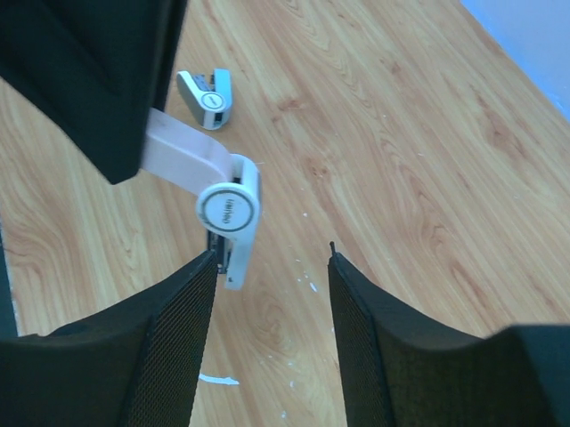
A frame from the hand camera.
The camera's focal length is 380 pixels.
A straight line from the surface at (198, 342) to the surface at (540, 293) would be 15.5 inches long.
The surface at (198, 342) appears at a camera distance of 4.7 inches.
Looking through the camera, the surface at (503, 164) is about 18.6 inches away.
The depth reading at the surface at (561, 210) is 18.0 inches.
